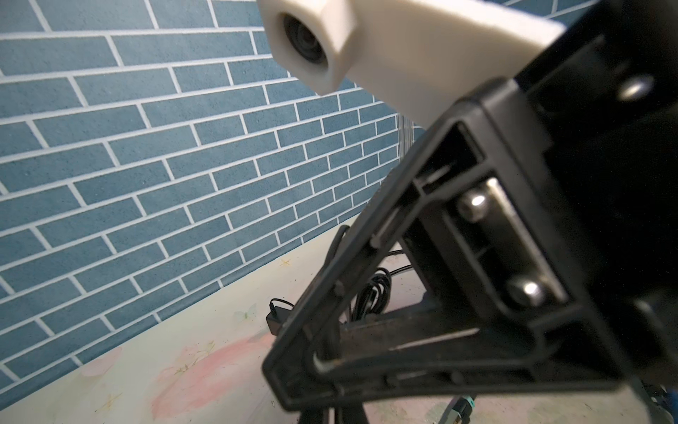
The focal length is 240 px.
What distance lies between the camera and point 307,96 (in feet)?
1.757

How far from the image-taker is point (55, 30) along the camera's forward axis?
31.4 centimetres

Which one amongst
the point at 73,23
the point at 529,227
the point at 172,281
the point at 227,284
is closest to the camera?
the point at 529,227

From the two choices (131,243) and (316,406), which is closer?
(316,406)

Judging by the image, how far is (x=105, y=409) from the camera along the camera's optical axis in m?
0.315

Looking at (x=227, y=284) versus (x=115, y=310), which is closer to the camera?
(x=115, y=310)

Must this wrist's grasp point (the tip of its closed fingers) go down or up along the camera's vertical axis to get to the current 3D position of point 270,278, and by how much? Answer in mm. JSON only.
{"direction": "down", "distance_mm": 40}

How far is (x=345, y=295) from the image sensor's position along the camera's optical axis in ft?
0.211

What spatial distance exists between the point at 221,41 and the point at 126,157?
0.245 meters

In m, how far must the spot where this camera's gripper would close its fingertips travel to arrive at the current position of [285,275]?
0.412

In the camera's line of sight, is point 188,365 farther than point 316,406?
Yes

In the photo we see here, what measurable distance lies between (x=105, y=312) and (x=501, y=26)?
0.599 m

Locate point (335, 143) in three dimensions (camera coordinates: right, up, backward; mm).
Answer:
(13, 212, -614)

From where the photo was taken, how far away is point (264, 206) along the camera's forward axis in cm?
54.4

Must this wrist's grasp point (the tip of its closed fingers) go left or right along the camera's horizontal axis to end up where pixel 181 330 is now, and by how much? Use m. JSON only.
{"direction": "left", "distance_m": 0.260}

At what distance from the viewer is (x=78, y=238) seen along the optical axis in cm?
37.6

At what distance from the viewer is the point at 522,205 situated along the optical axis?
5.1 centimetres

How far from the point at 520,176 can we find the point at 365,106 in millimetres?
665

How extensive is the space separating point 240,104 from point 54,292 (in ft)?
1.383

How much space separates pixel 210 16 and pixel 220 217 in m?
0.327

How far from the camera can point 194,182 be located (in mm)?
450

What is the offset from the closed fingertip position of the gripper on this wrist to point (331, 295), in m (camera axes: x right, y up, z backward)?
(0.001, 0.035, 0.029)

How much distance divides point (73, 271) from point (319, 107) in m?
0.541

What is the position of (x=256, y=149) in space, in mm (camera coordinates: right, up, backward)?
(-155, 162, -501)

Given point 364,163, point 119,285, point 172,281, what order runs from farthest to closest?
point 364,163, point 172,281, point 119,285

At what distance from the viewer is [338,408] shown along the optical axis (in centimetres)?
7.0

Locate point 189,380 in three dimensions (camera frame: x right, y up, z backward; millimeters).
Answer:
(-194, -191, -329)
